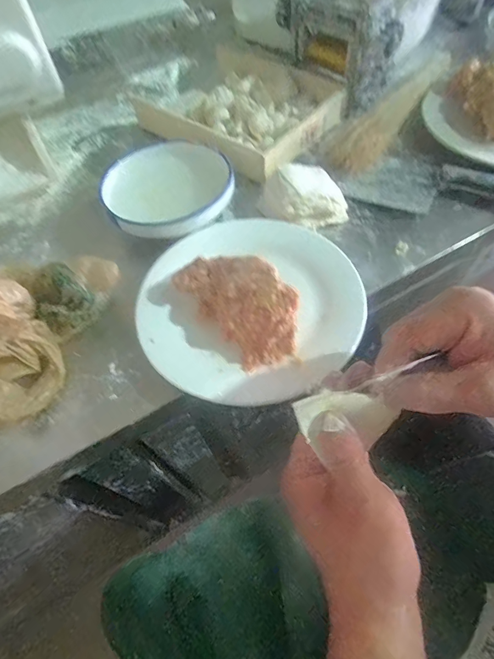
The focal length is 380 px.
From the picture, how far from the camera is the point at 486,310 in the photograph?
22.5 cm

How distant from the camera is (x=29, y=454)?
34.2 cm

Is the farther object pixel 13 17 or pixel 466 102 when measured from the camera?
pixel 466 102

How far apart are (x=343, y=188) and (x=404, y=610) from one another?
17.38 inches

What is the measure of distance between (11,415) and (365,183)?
47.0 centimetres

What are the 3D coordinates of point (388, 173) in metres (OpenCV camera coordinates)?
(0.184, -0.203, 0.500)

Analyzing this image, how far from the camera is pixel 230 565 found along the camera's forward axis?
1.714ft

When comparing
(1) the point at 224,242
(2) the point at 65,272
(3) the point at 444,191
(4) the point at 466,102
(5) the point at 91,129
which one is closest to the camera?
(2) the point at 65,272

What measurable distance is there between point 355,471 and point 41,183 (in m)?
0.54

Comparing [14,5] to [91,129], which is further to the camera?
[91,129]

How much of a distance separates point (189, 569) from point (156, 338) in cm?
35.9

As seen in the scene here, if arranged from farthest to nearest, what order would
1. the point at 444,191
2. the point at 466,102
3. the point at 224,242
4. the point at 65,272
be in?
the point at 466,102 → the point at 444,191 → the point at 224,242 → the point at 65,272

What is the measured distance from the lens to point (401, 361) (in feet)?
0.79

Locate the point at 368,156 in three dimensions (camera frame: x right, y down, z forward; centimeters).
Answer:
(15.8, -22.6, 50.3)

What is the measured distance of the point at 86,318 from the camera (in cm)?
39.0

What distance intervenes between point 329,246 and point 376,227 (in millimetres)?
83

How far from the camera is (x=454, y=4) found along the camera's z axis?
0.68m

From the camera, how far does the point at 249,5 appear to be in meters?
0.66

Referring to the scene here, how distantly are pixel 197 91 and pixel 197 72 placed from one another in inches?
2.16

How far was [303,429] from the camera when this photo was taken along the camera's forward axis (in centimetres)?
25.3

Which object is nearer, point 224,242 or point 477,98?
point 224,242

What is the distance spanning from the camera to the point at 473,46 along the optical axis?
2.134 ft

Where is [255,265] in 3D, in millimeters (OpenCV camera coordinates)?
(8, -59, 355)
